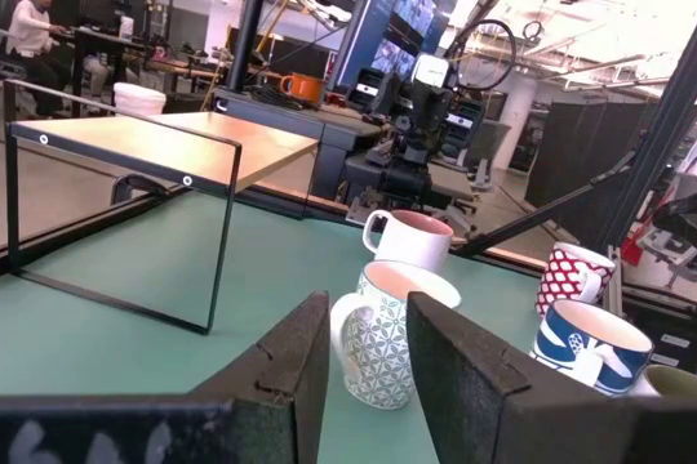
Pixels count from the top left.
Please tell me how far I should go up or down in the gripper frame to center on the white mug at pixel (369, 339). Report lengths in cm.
Down by 13.4cm
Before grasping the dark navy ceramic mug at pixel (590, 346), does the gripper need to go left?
No
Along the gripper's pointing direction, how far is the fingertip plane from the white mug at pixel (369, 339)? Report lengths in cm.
18.6cm
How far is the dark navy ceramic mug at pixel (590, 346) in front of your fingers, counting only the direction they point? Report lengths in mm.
189mm
